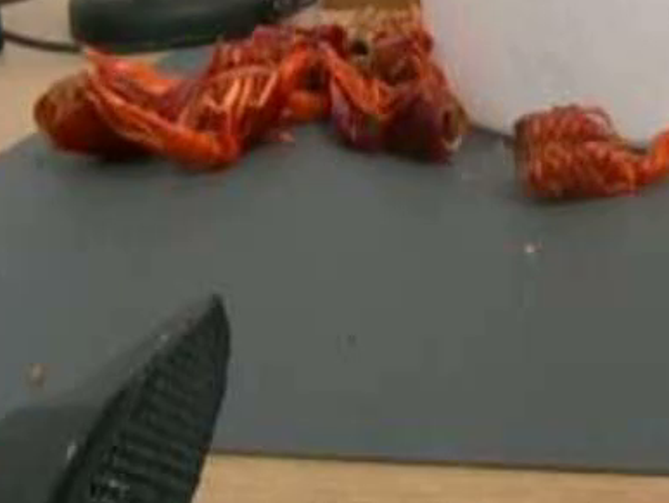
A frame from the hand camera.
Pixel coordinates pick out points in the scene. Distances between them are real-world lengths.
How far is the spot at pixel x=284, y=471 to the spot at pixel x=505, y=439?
Looks like 0.054 m.
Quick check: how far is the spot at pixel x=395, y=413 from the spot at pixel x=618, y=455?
About 0.057 m apart.
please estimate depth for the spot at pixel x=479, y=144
The spot at pixel x=479, y=144 sits about 0.398 m away.
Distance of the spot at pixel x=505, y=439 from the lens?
I'd say 0.208 m.
